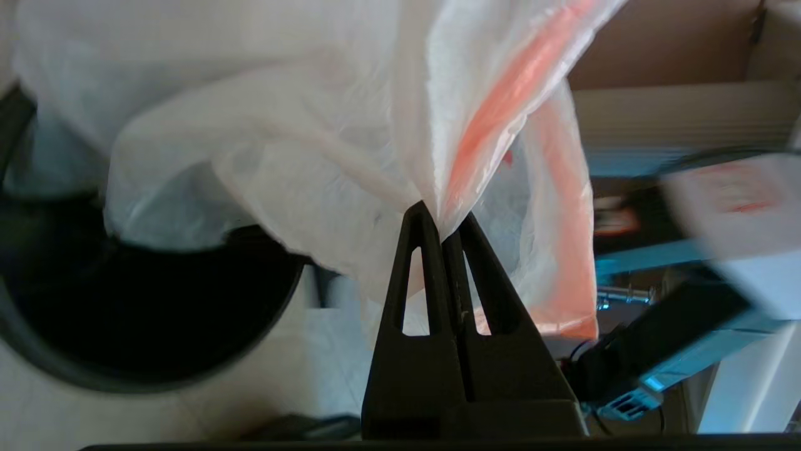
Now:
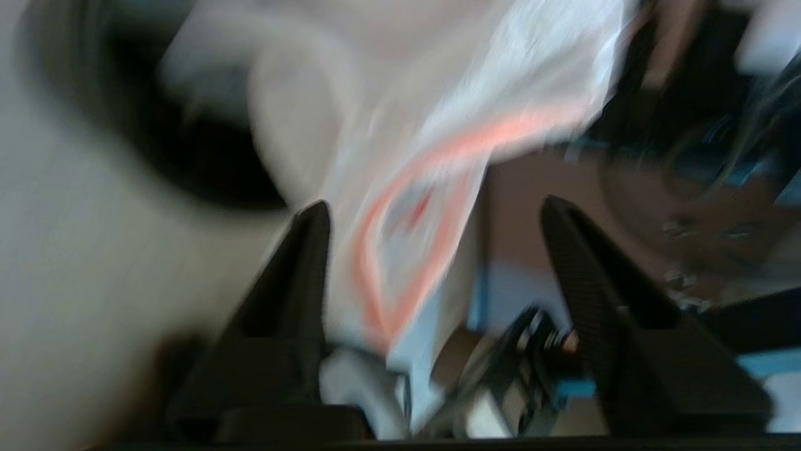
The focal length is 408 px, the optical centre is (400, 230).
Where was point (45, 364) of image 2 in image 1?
out of view
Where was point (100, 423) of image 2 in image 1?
out of view
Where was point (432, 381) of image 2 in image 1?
hidden
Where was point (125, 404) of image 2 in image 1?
out of view
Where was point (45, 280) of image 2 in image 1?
out of view
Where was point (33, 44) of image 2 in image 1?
out of view
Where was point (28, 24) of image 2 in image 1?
out of view
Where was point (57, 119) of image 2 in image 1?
out of view
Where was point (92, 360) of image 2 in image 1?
out of view
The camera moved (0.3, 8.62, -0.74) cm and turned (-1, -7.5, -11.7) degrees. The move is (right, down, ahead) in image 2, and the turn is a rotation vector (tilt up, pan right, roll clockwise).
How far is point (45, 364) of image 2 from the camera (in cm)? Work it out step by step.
Match in image 1: out of view, so can't triangulate
Depth ≈ 48.0 cm
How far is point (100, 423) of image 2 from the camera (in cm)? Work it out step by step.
Match in image 1: out of view, so can't triangulate
Depth ≈ 54.0 cm
